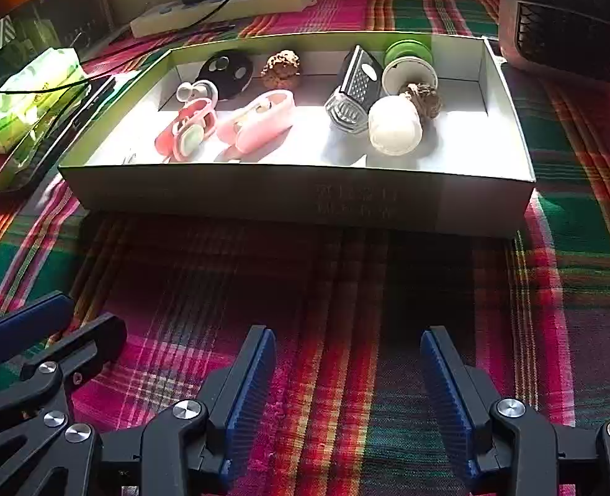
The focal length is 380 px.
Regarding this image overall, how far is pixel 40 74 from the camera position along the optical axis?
0.318 meters

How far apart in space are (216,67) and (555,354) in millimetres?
267

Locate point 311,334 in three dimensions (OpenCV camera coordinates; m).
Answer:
(0.002, 0.033, 0.143)

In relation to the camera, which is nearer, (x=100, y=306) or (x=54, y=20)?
(x=100, y=306)

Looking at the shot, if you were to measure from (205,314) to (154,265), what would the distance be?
0.140 feet

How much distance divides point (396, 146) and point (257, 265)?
0.093 metres

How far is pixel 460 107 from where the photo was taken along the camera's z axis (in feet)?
0.704

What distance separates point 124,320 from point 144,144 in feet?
0.448

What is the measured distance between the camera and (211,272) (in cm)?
16.9

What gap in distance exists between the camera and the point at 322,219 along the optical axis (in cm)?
16.8

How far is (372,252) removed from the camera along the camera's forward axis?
161 mm

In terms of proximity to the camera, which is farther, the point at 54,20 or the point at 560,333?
the point at 54,20

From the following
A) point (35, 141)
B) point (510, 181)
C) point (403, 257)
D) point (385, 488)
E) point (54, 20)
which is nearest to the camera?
point (385, 488)

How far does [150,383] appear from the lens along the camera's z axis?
0.459 ft

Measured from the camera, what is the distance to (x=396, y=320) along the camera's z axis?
141mm

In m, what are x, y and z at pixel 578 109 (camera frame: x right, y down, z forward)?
(0.190, -0.098, 0.206)

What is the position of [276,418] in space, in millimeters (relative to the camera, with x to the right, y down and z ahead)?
(-11, 60, 125)

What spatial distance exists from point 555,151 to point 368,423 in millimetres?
182

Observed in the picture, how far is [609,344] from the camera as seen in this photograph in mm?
113

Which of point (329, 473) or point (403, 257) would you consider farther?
point (403, 257)

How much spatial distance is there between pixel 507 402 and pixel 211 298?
123mm

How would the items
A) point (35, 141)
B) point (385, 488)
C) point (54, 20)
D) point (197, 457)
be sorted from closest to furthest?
point (197, 457) → point (385, 488) → point (35, 141) → point (54, 20)

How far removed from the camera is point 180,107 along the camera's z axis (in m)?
0.266
